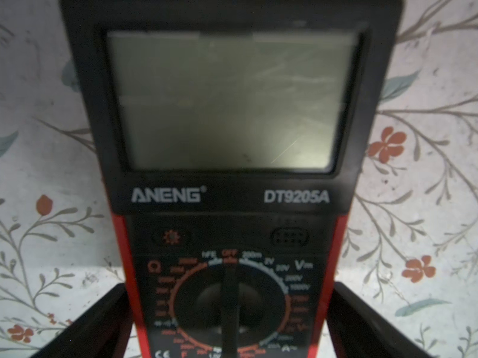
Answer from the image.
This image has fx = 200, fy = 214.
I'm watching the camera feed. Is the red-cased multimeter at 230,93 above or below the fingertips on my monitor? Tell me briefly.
In the photo, the red-cased multimeter at 230,93 is above the fingertips.
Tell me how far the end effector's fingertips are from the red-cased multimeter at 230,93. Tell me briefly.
Approximately 8.3 cm.
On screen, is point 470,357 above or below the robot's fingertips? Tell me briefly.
Point 470,357 appears below the robot's fingertips in the picture.
